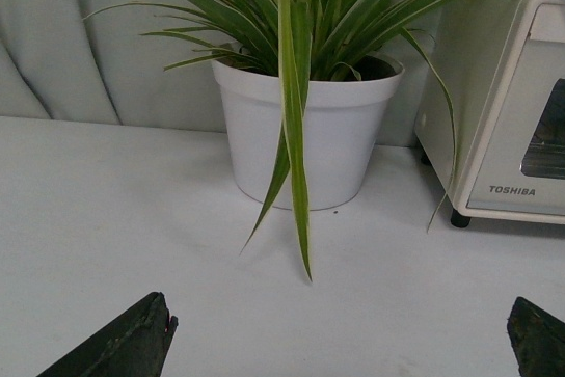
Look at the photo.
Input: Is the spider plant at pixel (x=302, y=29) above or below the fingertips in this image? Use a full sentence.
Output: In the image, the spider plant at pixel (x=302, y=29) is above the fingertips.
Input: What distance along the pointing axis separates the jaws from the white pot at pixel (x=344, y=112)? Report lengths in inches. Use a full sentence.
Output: Along where the gripper points, the separation between its tips and the white pot at pixel (x=344, y=112) is 10.4 inches.
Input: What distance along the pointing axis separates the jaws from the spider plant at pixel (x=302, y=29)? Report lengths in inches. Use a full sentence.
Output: Along where the gripper points, the separation between its tips and the spider plant at pixel (x=302, y=29) is 9.4 inches.
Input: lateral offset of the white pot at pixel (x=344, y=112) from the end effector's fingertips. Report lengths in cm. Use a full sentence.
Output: Seen from the wrist camera, the white pot at pixel (x=344, y=112) is offset from the fingertips by 3.1 centimetres to the right.
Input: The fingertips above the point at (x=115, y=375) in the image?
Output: Yes.
